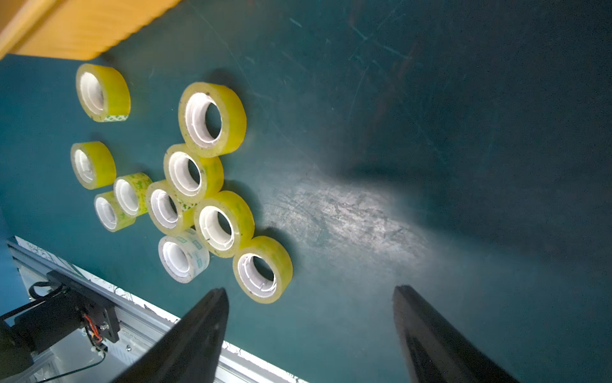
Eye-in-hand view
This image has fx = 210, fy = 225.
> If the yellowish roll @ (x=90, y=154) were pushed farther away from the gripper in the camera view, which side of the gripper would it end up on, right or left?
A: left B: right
A
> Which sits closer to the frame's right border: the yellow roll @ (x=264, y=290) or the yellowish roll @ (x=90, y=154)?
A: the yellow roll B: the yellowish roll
A
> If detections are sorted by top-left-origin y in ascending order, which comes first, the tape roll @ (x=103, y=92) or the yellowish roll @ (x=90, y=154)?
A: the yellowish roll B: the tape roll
B
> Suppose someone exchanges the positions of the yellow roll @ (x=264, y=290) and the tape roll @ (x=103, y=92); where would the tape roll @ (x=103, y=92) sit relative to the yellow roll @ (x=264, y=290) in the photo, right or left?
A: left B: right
B
